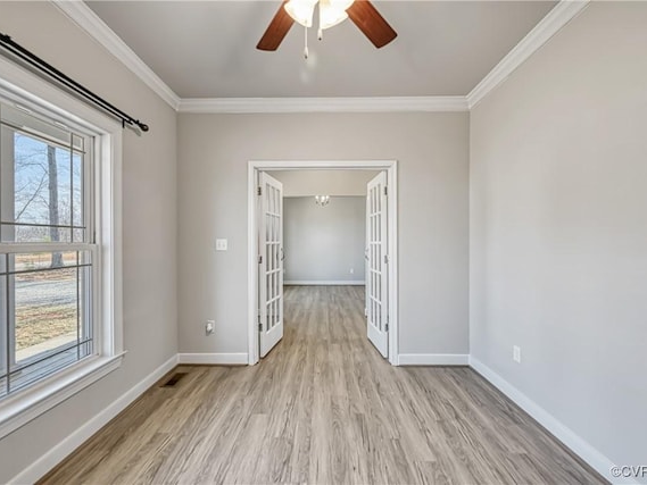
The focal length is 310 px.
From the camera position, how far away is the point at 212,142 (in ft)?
10.0

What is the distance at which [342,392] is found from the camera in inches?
99.1

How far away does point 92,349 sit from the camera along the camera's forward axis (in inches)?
79.8

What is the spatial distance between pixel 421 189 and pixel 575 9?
1585 mm

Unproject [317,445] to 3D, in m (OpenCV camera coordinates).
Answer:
(-0.04, 1.21, 1.86)

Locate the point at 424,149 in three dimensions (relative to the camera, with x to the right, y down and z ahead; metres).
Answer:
(0.99, -0.91, 3.07)

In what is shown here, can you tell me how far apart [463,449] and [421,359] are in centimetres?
124

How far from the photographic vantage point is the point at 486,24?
2011 mm

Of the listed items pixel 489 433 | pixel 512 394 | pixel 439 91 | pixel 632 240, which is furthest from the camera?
pixel 439 91

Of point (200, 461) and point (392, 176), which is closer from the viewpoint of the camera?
point (200, 461)

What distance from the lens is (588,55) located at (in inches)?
68.4

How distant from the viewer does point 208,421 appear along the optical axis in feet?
6.85

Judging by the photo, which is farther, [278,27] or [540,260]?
[540,260]

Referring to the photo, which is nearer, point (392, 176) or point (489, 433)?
point (489, 433)

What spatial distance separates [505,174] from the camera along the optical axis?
2498 millimetres

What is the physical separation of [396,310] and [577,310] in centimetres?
149

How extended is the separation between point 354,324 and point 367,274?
0.91 meters

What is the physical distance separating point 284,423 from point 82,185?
2.05 meters

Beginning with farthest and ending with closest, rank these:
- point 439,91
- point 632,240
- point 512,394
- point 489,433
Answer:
point 439,91 > point 512,394 > point 489,433 > point 632,240

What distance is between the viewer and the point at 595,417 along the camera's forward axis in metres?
1.69

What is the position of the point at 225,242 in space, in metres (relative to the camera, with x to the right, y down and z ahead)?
(-0.97, 0.00, 3.07)

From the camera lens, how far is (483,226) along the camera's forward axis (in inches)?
112

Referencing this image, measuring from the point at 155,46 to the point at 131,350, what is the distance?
7.28 feet
